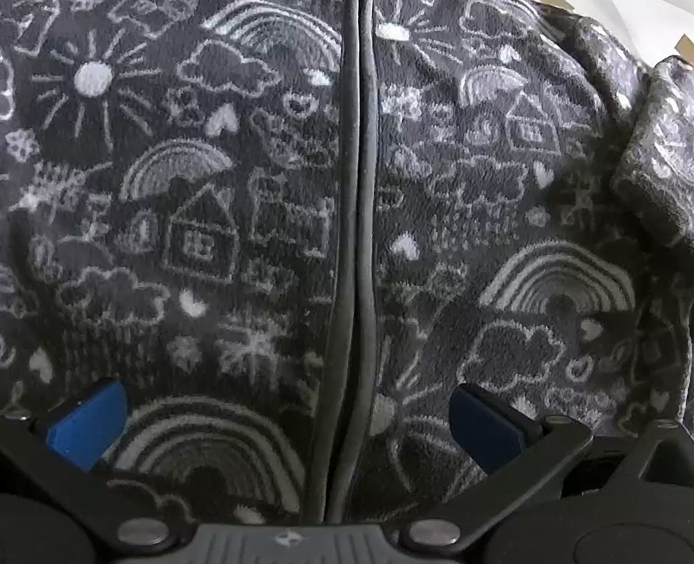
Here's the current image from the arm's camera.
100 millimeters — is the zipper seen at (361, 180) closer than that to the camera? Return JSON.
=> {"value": false}
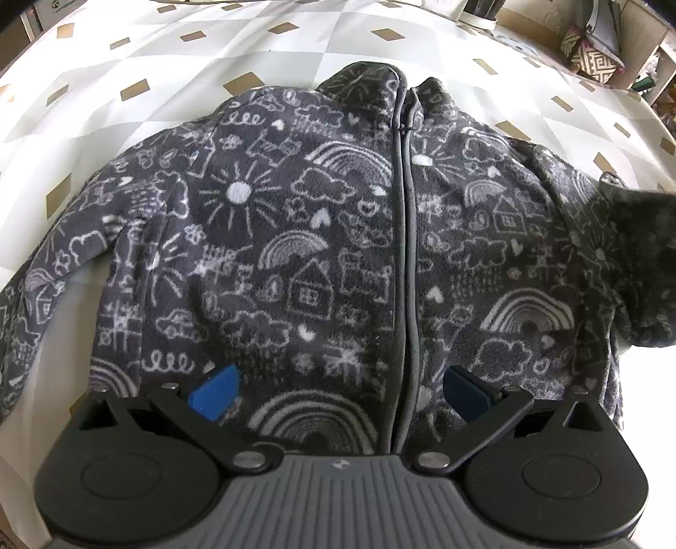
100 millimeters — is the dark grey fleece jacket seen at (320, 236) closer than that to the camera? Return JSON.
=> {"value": false}
